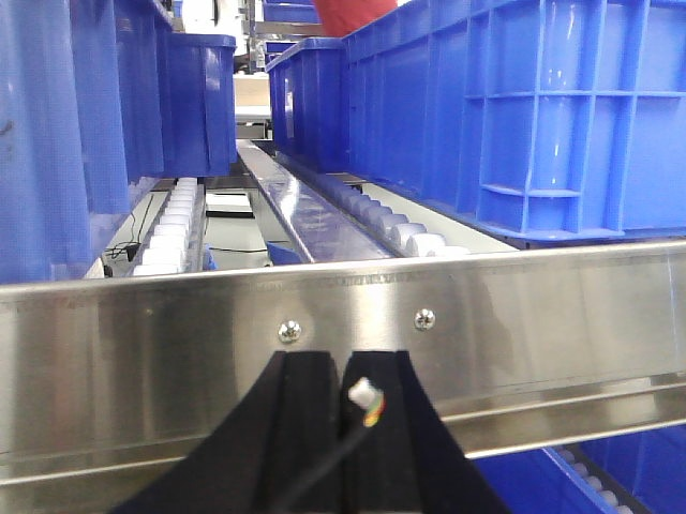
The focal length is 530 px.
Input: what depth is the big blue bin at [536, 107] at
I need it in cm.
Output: 29.9 cm
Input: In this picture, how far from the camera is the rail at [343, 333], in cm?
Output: 22.9 cm
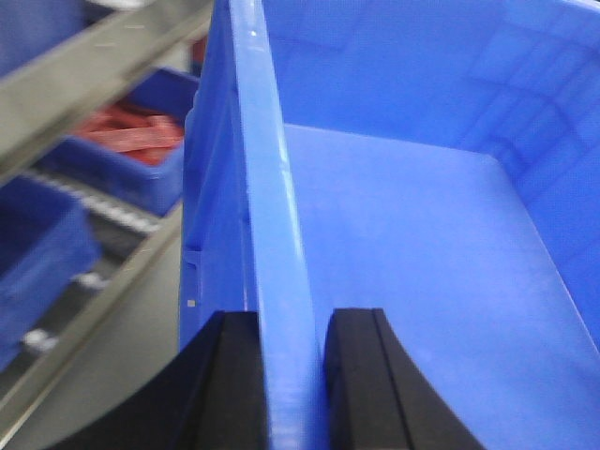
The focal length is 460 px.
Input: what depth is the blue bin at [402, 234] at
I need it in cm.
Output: 37.2 cm
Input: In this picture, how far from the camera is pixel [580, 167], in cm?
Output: 37.8 cm
